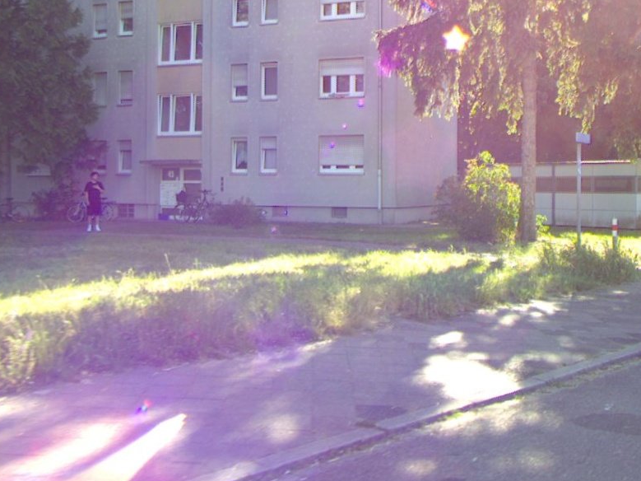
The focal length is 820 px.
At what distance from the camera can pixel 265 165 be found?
29.9 meters

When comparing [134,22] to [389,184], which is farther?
[134,22]

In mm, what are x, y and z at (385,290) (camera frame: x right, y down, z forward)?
(763, 569, 9843)

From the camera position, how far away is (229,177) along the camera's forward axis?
99.2 feet

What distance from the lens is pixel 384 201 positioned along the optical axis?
2815 centimetres

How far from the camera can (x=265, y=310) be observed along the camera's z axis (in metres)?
8.08

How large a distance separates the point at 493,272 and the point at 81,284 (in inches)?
229

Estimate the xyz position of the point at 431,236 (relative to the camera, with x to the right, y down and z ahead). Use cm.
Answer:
(280, -9, 2087)

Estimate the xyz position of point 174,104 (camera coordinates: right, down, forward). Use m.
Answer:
(-5.67, -5.07, 31.17)

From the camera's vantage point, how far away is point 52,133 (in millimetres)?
27283

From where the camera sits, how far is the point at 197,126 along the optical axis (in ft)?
112

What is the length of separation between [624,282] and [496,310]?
394cm

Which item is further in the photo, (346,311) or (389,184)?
(389,184)

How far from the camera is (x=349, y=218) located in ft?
94.4

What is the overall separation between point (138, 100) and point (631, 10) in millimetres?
19606

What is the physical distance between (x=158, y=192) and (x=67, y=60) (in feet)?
19.9

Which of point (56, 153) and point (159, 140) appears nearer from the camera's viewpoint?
point (56, 153)

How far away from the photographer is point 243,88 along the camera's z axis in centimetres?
3278

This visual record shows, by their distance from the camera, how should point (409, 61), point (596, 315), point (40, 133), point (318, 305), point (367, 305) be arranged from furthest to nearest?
point (40, 133) → point (409, 61) → point (596, 315) → point (367, 305) → point (318, 305)

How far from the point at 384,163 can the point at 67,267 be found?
15.9 meters

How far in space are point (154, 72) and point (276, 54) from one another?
511 centimetres

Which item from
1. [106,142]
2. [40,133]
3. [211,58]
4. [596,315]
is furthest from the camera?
[106,142]

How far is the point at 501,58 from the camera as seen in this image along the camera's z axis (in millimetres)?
19182
